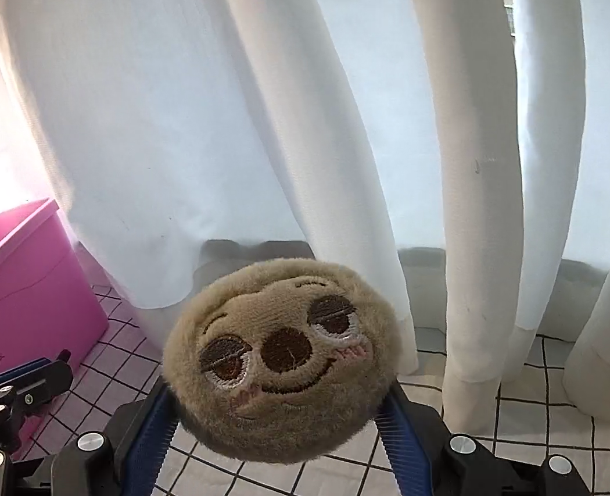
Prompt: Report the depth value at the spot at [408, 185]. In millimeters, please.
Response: 280

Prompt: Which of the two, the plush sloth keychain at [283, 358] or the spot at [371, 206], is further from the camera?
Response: spot at [371, 206]

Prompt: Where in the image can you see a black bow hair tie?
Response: not in frame

